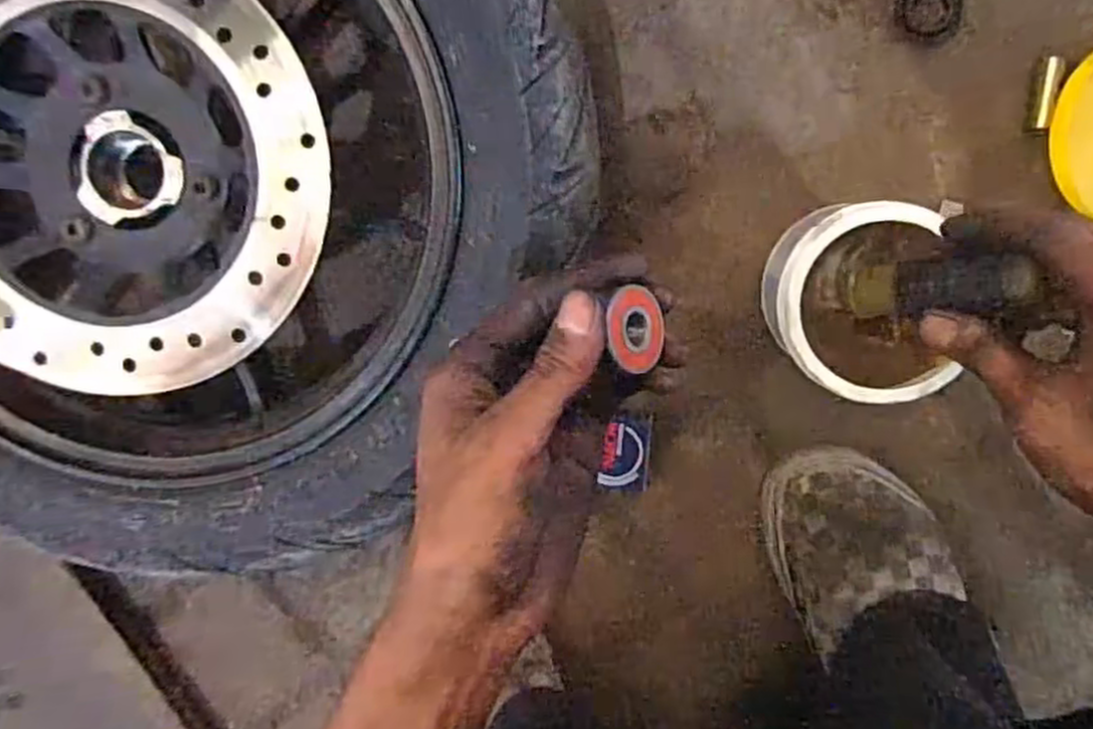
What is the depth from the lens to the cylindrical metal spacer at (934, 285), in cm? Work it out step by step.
Opposite edges: (848, 287), (1042, 284)
Physical size across the line of sight ≈ 8.9 cm
Apparent size = sqrt((1042 - 848)^2 + (287 - 284)^2) = 194 px
Focal length ≈ 750 px
Depth = focal length * physical size / apparent size = 750 * 8.9 / 194 = 34.4 cm
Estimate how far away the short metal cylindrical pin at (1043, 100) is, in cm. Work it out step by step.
Opposite edges: (1056, 54), (1030, 134)
Physical size across the line of sight ≈ 4.8 cm
Apparent size = sqrt((1056 - 1030)^2 + (134 - 54)^2) = 84 px
Depth = focal length * physical size / apparent size = 750 * 4.8 / 84 = 42.9 cm
